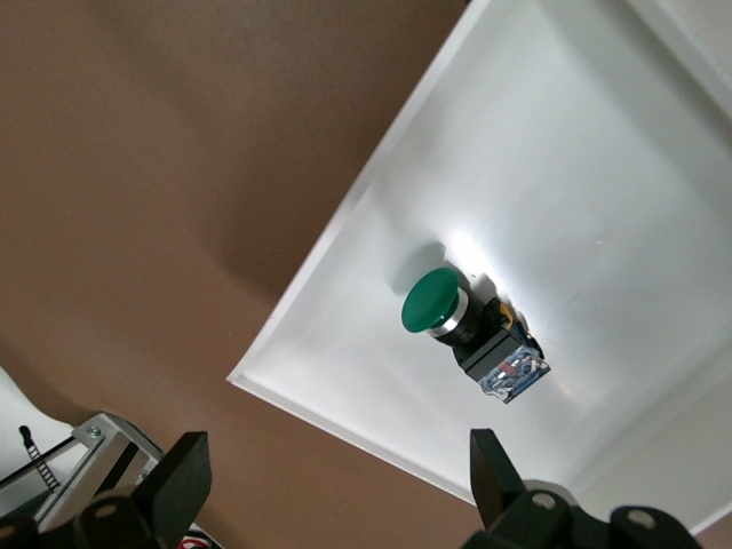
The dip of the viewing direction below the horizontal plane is 68°.
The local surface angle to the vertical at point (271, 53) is 90°.
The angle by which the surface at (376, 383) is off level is 1°.
